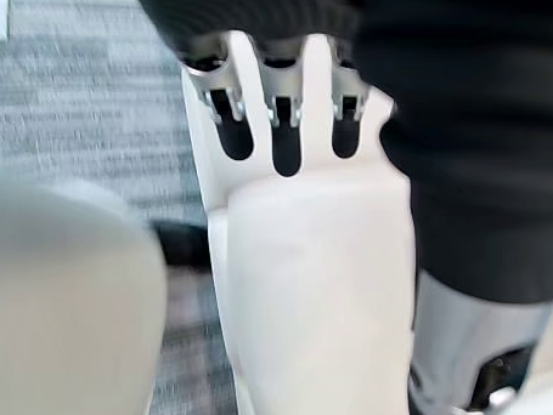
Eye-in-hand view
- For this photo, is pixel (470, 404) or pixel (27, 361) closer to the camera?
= pixel (470, 404)
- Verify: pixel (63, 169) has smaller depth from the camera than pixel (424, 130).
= no
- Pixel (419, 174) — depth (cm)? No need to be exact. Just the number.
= 5
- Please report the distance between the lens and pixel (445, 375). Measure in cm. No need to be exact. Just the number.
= 6
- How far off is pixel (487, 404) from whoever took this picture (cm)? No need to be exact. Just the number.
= 6
